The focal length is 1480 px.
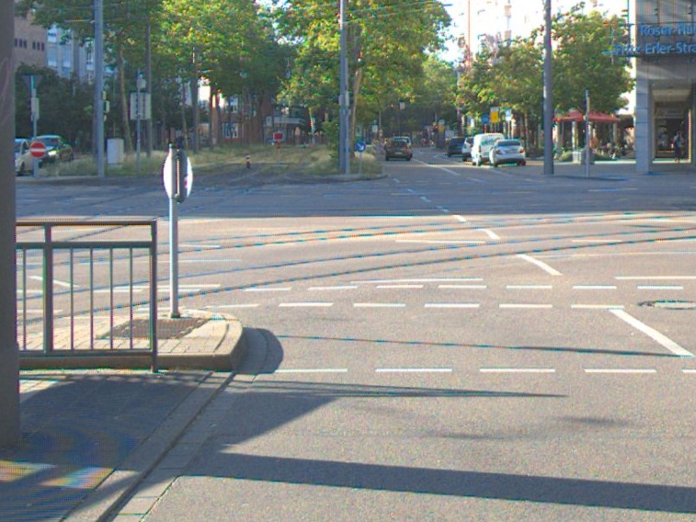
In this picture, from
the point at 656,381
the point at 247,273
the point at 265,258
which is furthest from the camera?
the point at 265,258

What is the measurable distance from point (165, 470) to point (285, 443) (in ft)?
2.48

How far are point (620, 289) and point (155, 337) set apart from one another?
6.70m

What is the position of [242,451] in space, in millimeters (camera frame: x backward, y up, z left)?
(-7689, -914, 523)

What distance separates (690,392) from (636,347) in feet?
6.16

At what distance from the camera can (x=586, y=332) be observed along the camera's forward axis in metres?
12.0

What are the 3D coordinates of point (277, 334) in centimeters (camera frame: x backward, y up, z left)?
(-1199, -55, 56)

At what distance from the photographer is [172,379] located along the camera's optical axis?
9.85m

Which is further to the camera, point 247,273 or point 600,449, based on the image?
point 247,273

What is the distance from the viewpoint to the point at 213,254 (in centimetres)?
2100

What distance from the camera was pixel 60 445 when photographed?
7.73 meters

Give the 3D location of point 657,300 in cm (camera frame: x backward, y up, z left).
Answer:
(-1465, -38, -308)

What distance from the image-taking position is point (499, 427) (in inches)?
320

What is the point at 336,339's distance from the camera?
11.7m

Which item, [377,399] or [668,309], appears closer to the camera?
[377,399]

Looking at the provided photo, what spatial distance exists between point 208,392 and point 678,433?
2.97 meters

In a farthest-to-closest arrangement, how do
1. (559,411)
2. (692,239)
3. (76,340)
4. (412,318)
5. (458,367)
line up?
(692,239) > (412,318) > (76,340) > (458,367) > (559,411)

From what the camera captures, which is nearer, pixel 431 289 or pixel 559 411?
pixel 559 411

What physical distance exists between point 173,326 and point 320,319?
179 centimetres

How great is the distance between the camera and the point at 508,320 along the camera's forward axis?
12.8 m

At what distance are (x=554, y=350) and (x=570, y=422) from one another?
9.81 ft

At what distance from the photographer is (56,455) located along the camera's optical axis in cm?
753

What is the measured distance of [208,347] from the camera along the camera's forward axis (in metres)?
10.5
